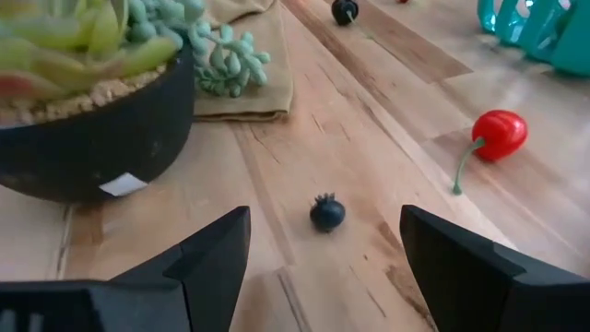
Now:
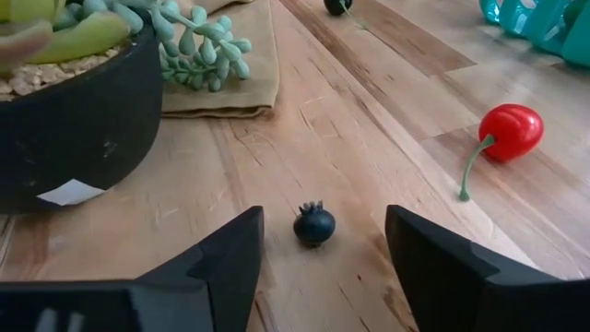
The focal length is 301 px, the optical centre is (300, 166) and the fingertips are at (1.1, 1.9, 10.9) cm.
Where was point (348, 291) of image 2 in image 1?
[356, 269]
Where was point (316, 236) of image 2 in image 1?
[329, 222]
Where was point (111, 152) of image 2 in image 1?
[157, 151]
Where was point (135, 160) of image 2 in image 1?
[171, 159]
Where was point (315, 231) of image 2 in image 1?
[328, 219]
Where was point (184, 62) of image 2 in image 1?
[209, 71]
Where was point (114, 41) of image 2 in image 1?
[164, 59]
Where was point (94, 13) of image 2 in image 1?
[150, 39]
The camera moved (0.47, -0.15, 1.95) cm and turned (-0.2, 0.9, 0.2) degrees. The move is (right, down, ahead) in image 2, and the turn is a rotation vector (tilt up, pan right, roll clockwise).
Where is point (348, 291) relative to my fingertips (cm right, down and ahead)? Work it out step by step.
In image 1: (356, 269)
Lens distortion: small
With the camera's turn undone = (356, 269) rotated by (0.2, -0.9, -0.2) degrees = (351, 267)
Shift in y = 267 - 291 = -24 px
Pixels from centre = 267 - 166 = 101 px
Depth = (focal length · move down - pixels from centre · move ahead) / shift = (301 · (-0.15) - 101 · 1.95) / (-24) = (-45.15 - 196.95) / (-24) = -242.1 / (-24) = 10.1 cm
Right of the camera = (x - centre x) · depth / focal length = (348 - 300) · 10.1 / 301 = 1.6 cm
Down from the camera = (y - centre y) · depth / focal length = (291 - 166) · 10.1 / 301 = 4.2 cm
Offset = (right, down, depth) - fingertips = (1.6, 4.2, 10.1) - (1.1, 1.9, 10.9) = (0.5, 2.3, -0.8) cm
Between the fingers? no
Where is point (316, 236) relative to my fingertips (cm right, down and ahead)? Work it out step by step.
In image 1: (329, 222)
Lens distortion: small
With the camera's turn undone = (329, 222) rotated by (0.2, -0.9, -0.2) degrees = (324, 221)
Shift in y = 221 - 236 = -15 px
Pixels from centre = 221 - 166 = 55 px
Depth = (focal length · move down - pixels from centre · move ahead) / shift = (301 · (-0.15) - 55 · 1.95) / (-15) = (-45.15 - 107.25) / (-15) = -152.4 / (-15) = 10.2 cm
Right of the camera = (x - centre x) · depth / focal length = (316 - 300) · 10.2 / 301 = 0.5 cm
Down from the camera = (y - centre y) · depth / focal length = (236 - 166) · 10.2 / 301 = 2.4 cm
Offset = (right, down, depth) - fingertips = (0.5, 2.4, 10.2) - (1.1, 1.9, 10.9) = (-0.6, 0.5, -0.7) cm
Between the fingers? yes
